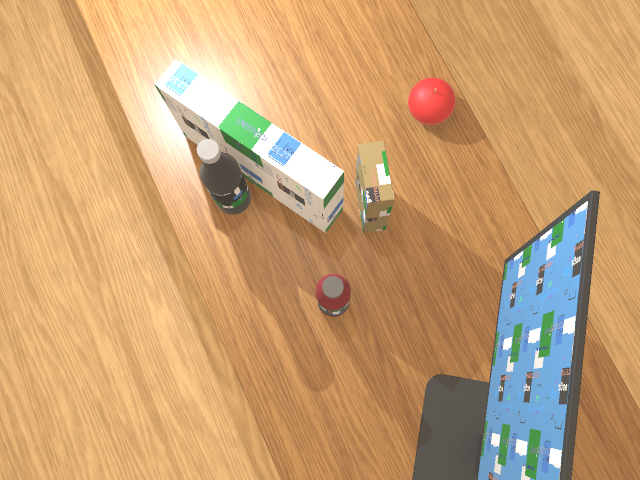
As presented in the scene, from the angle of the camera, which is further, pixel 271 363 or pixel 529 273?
pixel 271 363

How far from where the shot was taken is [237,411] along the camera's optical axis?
1740 millimetres

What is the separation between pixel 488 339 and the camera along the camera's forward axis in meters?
1.073

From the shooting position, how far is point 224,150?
1056mm

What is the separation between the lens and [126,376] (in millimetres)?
1767

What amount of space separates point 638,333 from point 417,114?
103.7cm

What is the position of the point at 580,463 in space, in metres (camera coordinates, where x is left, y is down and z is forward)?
(-0.399, 0.342, 1.027)

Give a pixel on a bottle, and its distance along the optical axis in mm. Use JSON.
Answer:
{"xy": [223, 178], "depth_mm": 976}

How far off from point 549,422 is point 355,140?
2.031ft

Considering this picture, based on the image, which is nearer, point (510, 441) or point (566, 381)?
point (566, 381)

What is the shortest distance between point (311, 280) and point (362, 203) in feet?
0.522

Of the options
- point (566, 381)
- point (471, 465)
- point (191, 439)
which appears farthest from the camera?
point (191, 439)

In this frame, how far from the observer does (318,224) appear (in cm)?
109.2

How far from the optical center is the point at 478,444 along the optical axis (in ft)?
3.369

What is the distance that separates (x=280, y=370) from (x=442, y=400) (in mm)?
259

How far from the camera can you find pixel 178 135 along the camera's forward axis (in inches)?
45.85

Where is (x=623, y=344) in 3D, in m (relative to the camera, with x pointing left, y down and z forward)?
(-0.793, 0.273, 1.752)

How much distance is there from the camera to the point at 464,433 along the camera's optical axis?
1032 mm
